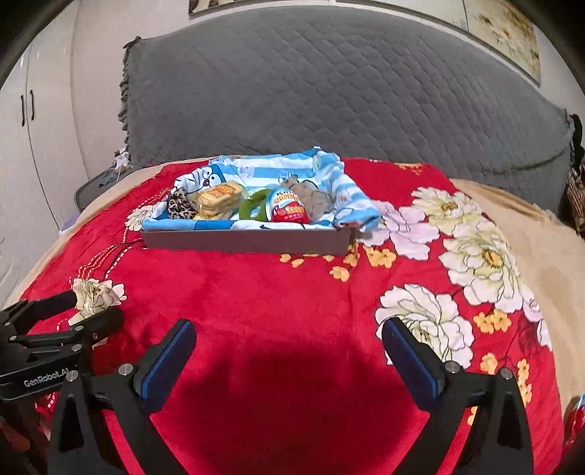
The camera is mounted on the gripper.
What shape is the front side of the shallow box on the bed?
It is a long, thin rectangle.
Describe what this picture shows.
A robot gripper is over a bed with a red floral cover, where a shallow box lined with a striped cartoon cloth holds several small items in front of a grey quilted headboard.
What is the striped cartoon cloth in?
The shallow grey box
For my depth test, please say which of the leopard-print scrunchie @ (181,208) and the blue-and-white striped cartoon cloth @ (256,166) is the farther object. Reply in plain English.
Of the pair the leopard-print scrunchie @ (181,208) and the blue-and-white striped cartoon cloth @ (256,166), the one farther out is the blue-and-white striped cartoon cloth.
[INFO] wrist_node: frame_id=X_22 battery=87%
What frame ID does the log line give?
The frame ID is X_22.
